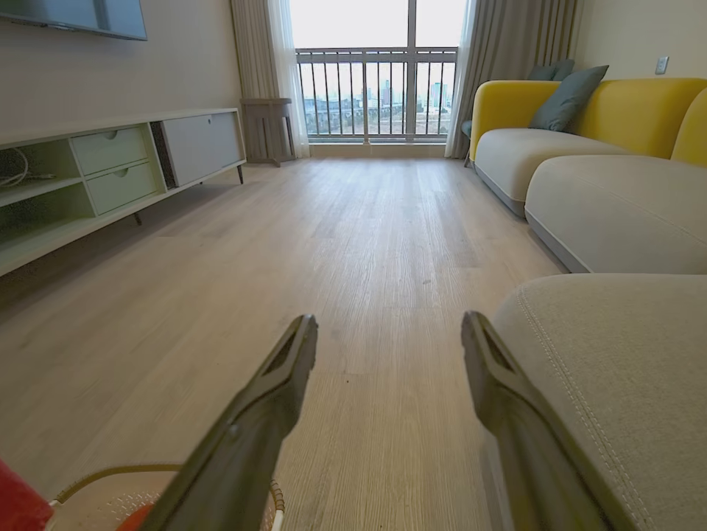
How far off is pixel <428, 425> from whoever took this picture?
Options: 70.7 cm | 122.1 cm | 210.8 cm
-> 70.7 cm
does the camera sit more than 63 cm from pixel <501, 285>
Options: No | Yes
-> Yes
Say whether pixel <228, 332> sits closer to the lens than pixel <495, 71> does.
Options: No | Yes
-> Yes
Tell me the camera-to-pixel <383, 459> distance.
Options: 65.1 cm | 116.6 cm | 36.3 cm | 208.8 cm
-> 65.1 cm
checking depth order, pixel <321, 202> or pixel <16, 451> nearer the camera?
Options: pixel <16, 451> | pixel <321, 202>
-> pixel <16, 451>
